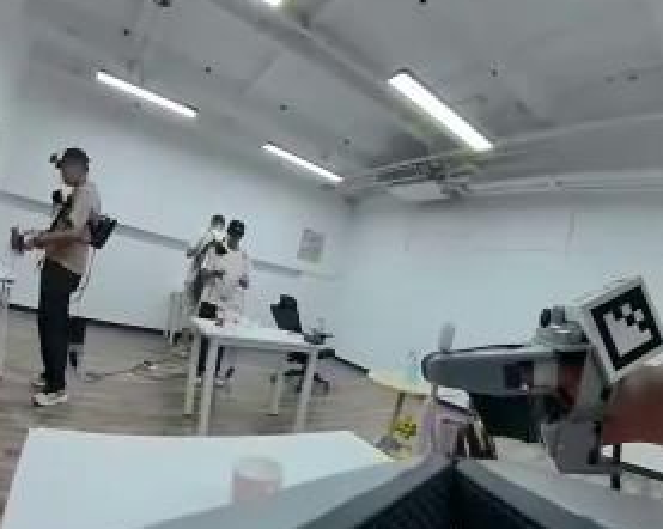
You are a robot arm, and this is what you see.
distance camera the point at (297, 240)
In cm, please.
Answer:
645 centimetres.
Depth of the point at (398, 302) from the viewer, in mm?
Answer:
5294 millimetres.
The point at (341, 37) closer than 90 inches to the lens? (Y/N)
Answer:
N.
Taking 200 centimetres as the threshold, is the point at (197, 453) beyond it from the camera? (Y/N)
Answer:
N.
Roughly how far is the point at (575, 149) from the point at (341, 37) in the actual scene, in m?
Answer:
2.85 metres.
